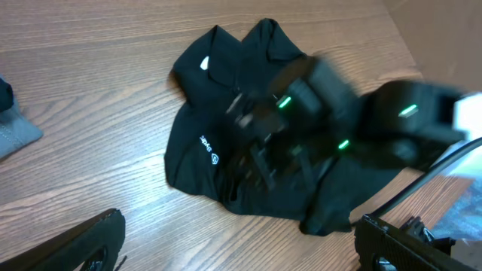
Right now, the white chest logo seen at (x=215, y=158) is 331 mm from the gripper tips.
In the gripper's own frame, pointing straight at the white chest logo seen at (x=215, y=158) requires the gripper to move down.
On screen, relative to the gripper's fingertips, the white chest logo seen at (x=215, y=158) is higher.
